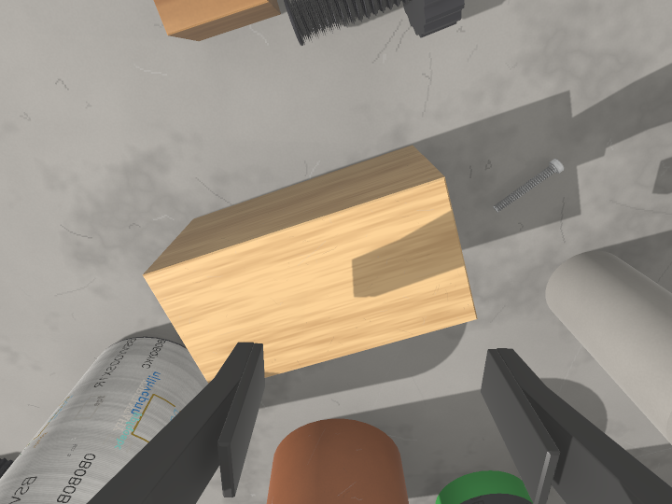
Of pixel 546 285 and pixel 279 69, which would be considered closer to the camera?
pixel 279 69

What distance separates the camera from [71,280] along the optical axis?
0.644 feet

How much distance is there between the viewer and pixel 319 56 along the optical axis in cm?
15.7

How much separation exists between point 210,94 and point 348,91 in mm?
55

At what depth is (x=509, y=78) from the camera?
16.1 cm

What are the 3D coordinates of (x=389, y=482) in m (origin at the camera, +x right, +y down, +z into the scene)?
(0.028, 0.119, 0.210)

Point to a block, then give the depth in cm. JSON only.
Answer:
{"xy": [319, 267], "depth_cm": 13.3}

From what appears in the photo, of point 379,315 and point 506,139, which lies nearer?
point 379,315

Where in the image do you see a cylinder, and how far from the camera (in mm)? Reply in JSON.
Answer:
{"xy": [620, 327], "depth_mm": 152}

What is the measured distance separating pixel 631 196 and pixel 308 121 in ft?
0.479

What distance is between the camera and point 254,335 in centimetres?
14.4

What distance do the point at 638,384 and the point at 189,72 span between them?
199mm

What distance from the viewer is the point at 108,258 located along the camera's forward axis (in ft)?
0.628

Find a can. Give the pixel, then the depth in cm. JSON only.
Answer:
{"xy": [104, 422], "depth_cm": 15.7}

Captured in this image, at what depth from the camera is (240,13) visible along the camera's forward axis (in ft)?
0.412

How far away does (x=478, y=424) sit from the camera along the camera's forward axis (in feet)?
0.780

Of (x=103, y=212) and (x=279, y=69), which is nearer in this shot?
(x=279, y=69)

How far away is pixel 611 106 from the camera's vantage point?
165 mm

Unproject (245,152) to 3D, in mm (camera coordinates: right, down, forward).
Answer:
(-38, -42, 172)
